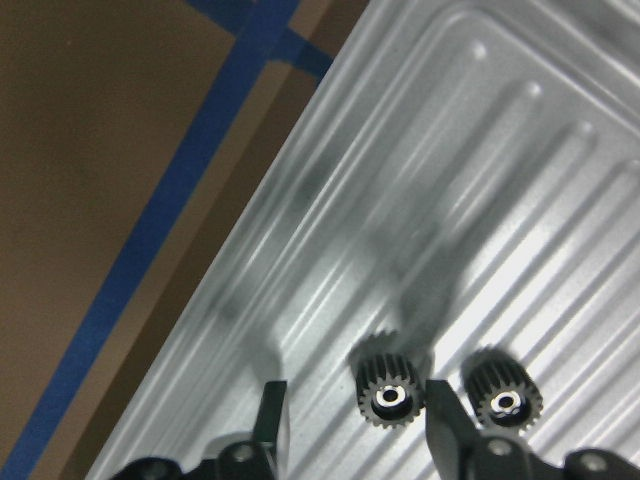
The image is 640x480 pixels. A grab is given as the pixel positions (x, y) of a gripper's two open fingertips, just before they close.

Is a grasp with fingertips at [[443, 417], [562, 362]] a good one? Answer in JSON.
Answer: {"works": true}

